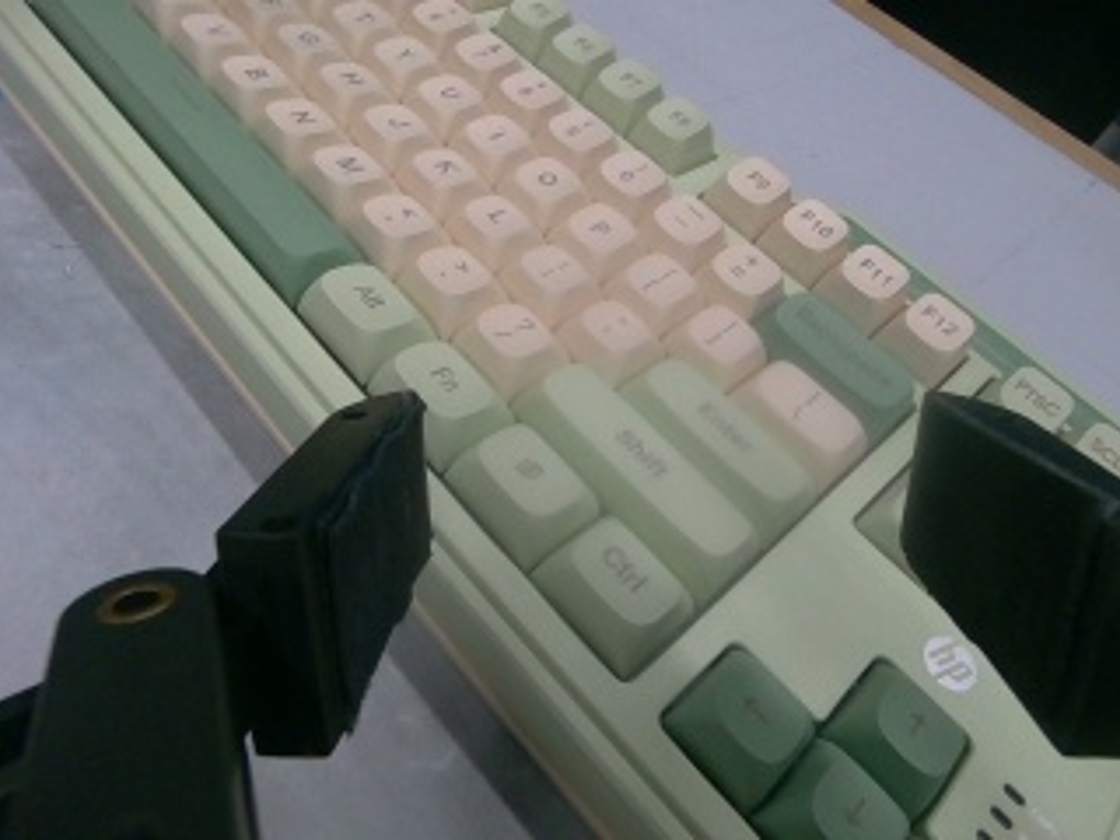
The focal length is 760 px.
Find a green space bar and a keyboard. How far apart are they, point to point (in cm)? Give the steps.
Green space bar: at (278, 222), depth ≈ 15.1 cm
Keyboard: at (432, 204), depth ≈ 16.9 cm
Offset across the image ≈ 2.8 cm
Depth offset = 16.9 - 15.1 = 1.8 cm
Distance = √(offset across the image² + depth offset²) = √(2.8² + 1.8²) = 3.3 cm
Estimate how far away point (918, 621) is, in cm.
13.8
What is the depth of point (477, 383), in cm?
13.9
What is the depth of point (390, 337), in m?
0.141
